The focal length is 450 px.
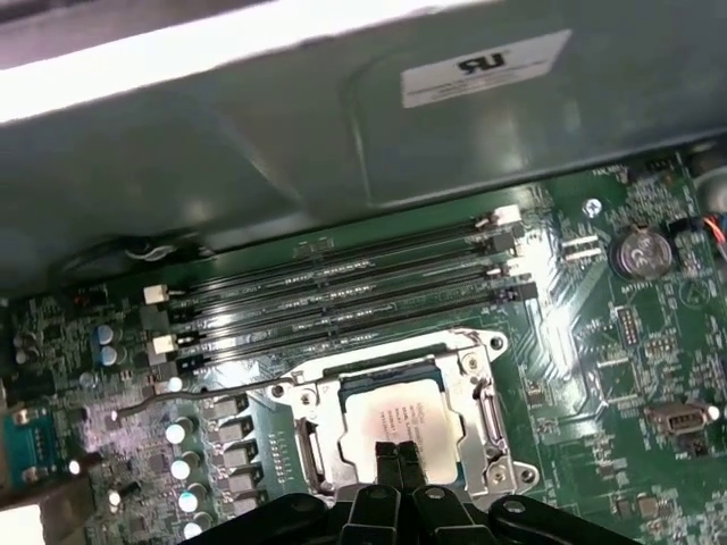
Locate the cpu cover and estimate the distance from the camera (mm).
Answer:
(386, 366), 185 mm

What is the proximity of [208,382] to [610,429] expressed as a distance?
0.170m

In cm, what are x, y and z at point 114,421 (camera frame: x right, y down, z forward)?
(-10.8, 6.2, 19.4)

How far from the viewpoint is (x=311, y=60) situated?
70mm

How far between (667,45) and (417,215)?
0.108 metres

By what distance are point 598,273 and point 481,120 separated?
108 mm

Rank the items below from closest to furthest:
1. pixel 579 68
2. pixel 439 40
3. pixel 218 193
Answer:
pixel 439 40, pixel 579 68, pixel 218 193

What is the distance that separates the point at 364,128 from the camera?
0.338ft

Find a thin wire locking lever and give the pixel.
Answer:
(199, 392)

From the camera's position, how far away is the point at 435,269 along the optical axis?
18.8 centimetres

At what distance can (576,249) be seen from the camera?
0.618ft

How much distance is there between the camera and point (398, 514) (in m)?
0.100

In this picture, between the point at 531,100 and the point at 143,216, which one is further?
the point at 143,216

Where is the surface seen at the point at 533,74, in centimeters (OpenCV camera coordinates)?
(3.5, -4.2, 9.2)

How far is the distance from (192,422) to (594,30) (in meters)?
0.193

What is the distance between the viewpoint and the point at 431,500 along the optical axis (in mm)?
108

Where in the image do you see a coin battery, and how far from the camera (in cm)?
(638, 253), 18.1 cm

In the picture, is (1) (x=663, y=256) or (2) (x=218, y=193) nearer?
(2) (x=218, y=193)

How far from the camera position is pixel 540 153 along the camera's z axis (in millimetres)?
160

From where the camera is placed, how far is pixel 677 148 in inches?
7.28
